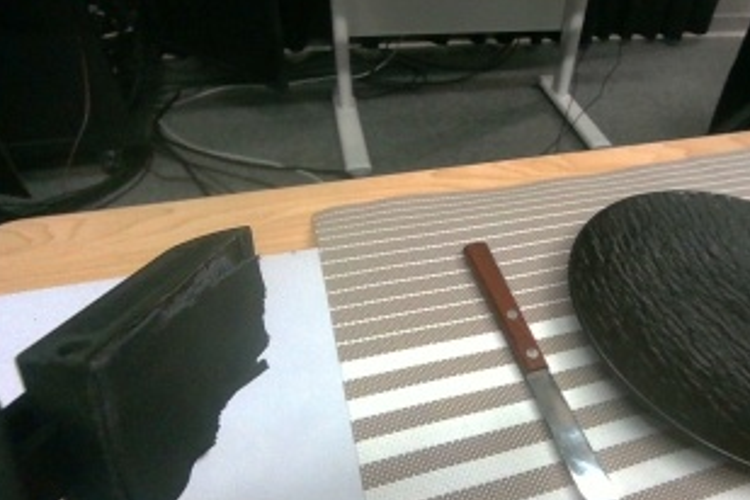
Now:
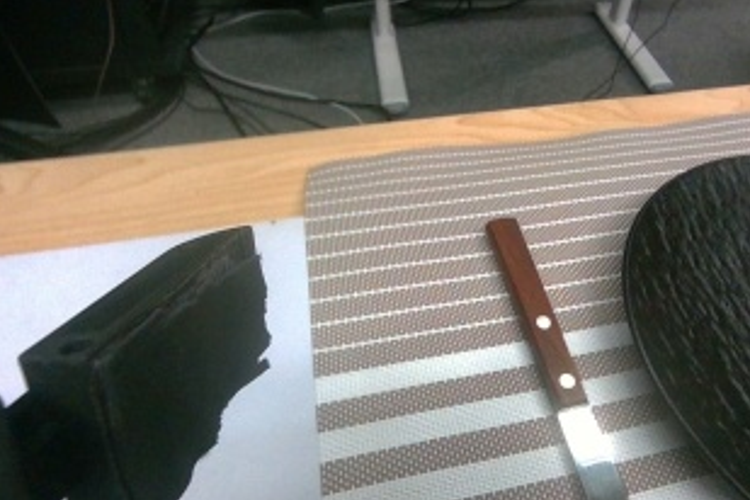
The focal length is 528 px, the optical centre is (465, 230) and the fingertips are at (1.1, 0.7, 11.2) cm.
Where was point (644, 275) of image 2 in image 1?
[585, 278]
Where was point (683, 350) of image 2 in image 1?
[615, 328]
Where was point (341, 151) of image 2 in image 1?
[338, 200]
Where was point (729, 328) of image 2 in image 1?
[649, 313]
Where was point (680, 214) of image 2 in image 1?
[610, 235]
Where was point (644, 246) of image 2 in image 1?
[584, 257]
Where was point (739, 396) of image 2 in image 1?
[656, 357]
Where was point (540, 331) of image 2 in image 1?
[510, 321]
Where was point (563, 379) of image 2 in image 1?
[529, 352]
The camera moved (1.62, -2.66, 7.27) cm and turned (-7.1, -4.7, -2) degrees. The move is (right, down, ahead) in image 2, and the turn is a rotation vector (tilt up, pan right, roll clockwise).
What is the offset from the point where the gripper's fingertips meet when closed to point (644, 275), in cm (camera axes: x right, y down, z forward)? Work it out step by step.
In image 1: (585, 278)
Lens distortion: small
With the camera's turn undone = (585, 278) rotated by (7.1, 4.7, 2) degrees = (630, 218)
Shift in y = 218 - 275 = -57 px
Pixels from centre = 218 - 230 = -12 px
Depth = (focal length × move down - pixels from centre × move ahead) / shift = (528 × (-2.66) - (-12) × 7.27) / (-57) = (-1404.48 - (-87.24)) / (-57) = -1317.24 / (-57) = 23.1 cm
Right of the camera = (x - centre x) × depth / focal length = (644 - 465) × 23.1 / 528 = 7.8 cm
Down from the camera = (y - centre y) × depth / focal length = (275 - 230) × 23.1 / 528 = 2.0 cm
Offset = (right, down, depth) - fingertips = (7.8, 2.0, 23.1) - (1.1, 0.7, 11.2) = (6.7, 1.3, 11.9) cm
Between the fingers? no
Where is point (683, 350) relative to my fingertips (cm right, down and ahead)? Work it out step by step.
In image 1: (615, 328)
Lens distortion: small
With the camera's turn undone = (615, 328) rotated by (7.1, 4.7, 2) degrees = (658, 269)
Shift in y = 269 - 350 = -81 px
Pixels from centre = 269 - 230 = 39 px
Depth = (focal length × move down - pixels from centre × move ahead) / shift = (528 × (-2.66) - 39 × 7.27) / (-81) = (-1404.48 - 283.53) / (-81) = -1688.01 / (-81) = 20.8 cm
Right of the camera = (x - centre x) × depth / focal length = (683 - 465) × 20.8 / 528 = 8.6 cm
Down from the camera = (y - centre y) × depth / focal length = (350 - 230) × 20.8 / 528 = 4.7 cm
Offset = (right, down, depth) - fingertips = (8.6, 4.7, 20.8) - (1.1, 0.7, 11.2) = (7.5, 4.0, 9.6) cm
Between the fingers? no
